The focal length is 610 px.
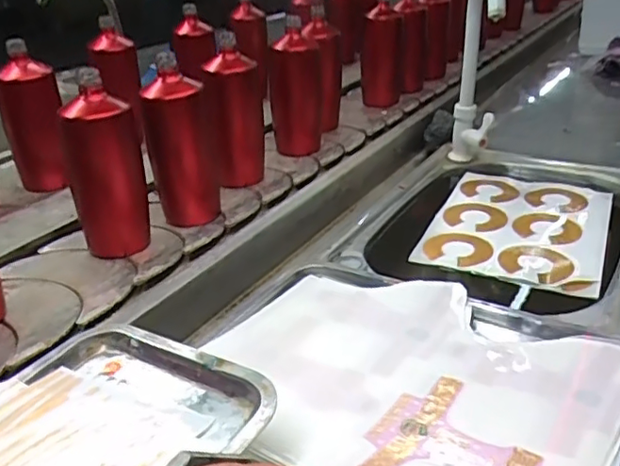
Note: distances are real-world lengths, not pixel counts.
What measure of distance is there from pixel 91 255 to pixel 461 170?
1.936 feet

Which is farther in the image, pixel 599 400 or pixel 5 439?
pixel 599 400

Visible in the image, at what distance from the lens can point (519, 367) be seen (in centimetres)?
54.0

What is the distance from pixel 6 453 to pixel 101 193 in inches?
13.78

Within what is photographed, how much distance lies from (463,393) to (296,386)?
0.140 m

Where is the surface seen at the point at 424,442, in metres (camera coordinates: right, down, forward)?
(0.086, 0.157, 0.458)

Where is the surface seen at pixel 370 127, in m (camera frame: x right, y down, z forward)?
(0.113, -0.195, 1.136)

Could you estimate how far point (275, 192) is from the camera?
0.853m

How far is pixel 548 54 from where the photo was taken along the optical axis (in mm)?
1703

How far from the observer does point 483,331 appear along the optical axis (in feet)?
1.923

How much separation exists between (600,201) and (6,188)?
88.7cm

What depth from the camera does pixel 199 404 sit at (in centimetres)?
45.8

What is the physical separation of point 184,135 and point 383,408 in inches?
16.73

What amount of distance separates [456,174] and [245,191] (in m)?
0.353

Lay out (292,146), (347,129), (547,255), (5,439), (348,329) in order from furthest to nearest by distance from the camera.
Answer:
(347,129) → (292,146) → (547,255) → (348,329) → (5,439)

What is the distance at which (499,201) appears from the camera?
0.901 metres

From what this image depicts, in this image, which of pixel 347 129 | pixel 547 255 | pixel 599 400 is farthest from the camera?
pixel 347 129

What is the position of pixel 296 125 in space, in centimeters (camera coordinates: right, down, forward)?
(-2.2, -17.3, 98.7)

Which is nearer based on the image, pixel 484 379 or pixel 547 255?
pixel 484 379

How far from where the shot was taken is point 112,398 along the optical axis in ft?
1.547

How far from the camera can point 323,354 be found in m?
0.573

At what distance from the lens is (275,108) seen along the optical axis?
38.80 inches

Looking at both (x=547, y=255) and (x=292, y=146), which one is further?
(x=292, y=146)
